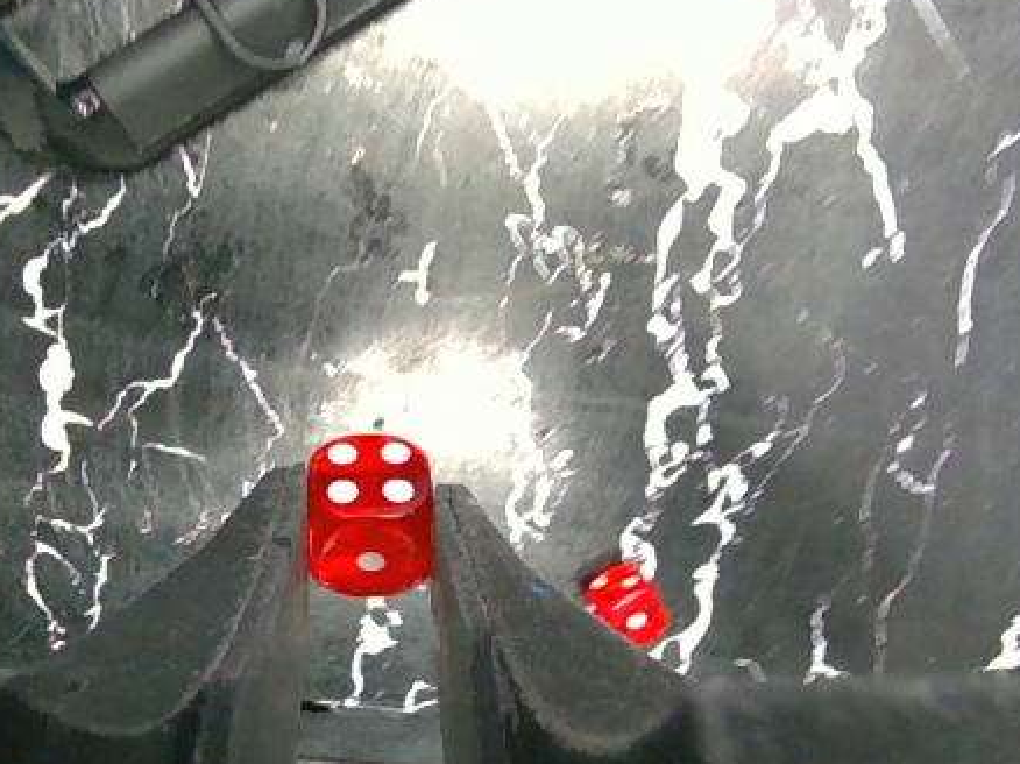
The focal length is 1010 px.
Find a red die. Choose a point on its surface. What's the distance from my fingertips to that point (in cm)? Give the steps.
Where the fingertips would meet: at (368, 504), depth ~ 14.9 cm
Red die: at (371, 513), depth ~ 14.5 cm
Ahead = object depth - fingertip depth = 14.5 - 14.9 = -0.4 cm
Right of the fingertips ~ 0.0 cm
Down from the fingertips ~ 0.1 cm
Straight-line distance = sqrt(ahead**2 + right**2 + down**2) = sqrt((-0.4)**2 + 0.0**2 + 0.1**2) = 0.4 cm
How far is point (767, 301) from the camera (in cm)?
28.2
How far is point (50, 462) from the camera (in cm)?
27.5
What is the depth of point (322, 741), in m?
0.31
